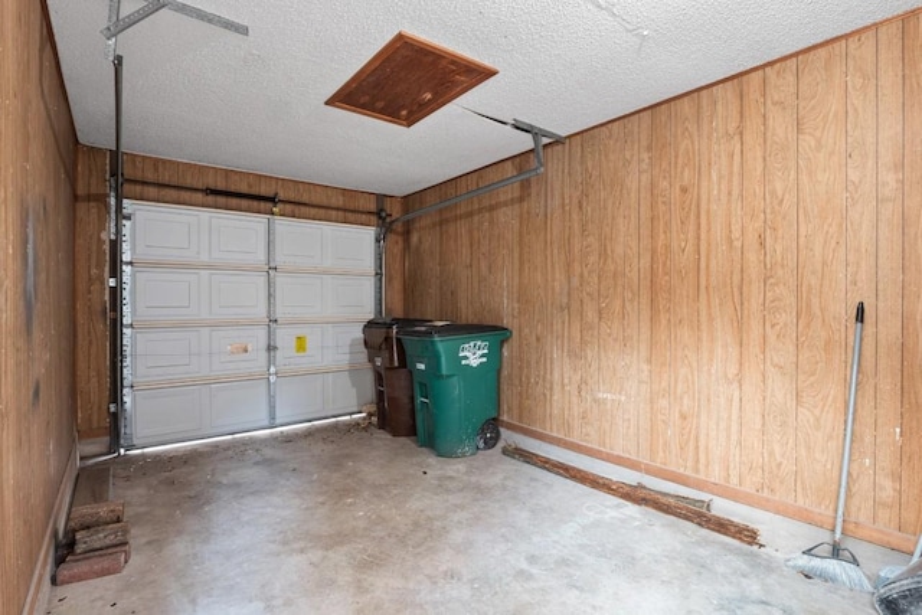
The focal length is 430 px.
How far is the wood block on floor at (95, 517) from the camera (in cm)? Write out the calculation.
Opposite edges: (67, 522), (124, 508)
Physical size ≈ 32.3 cm
Apparent size = √((124 - 67)² + (522 - 508)²) = 59 px
Depth = focal length · physical size / apparent size = 430 · 32.3 / 59 = 235.4 cm
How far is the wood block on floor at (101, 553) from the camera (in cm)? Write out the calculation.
Opposite edges: (65, 558), (129, 557)
Physical size ≈ 32.2 cm
Apparent size = √((129 - 65)² + (558 - 557)²) = 64 px
Depth = focal length · physical size / apparent size = 430 · 32.2 / 64 = 216.3 cm
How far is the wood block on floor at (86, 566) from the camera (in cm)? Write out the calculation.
Opposite edges: (55, 574), (126, 559)
Physical size ≈ 35.1 cm
Apparent size = √((126 - 55)² + (574 - 559)²) = 73 px
Depth = focal length · physical size / apparent size = 430 · 35.1 / 73 = 206.8 cm
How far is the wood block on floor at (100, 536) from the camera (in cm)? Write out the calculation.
Opposite edges: (73, 544), (129, 531)
Physical size ≈ 29.5 cm
Apparent size = √((129 - 73)² + (544 - 531)²) = 57 px
Depth = focal length · physical size / apparent size = 430 · 29.5 / 57 = 222.5 cm
